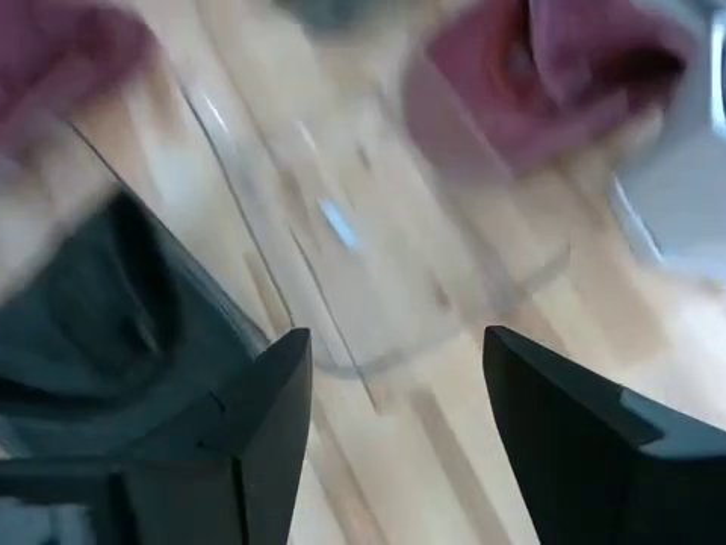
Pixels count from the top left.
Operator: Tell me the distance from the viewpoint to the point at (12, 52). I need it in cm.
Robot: 45.1 cm
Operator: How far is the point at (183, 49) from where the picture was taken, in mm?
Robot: 478 mm
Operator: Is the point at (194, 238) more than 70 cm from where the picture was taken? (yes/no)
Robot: no
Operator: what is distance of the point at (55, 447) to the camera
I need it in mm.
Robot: 324 mm
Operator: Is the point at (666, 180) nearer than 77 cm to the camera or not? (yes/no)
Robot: yes
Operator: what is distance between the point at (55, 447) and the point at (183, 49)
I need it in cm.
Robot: 37.0 cm
